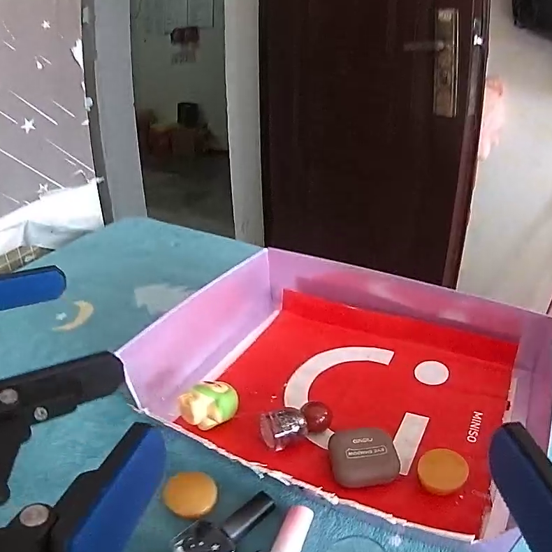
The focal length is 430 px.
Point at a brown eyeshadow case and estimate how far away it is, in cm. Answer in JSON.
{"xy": [365, 458], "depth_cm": 28.8}
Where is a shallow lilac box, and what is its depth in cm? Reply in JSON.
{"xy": [193, 342], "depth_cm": 38.7}
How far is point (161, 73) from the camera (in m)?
4.05
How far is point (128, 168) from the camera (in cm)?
221.8
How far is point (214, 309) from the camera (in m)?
0.41
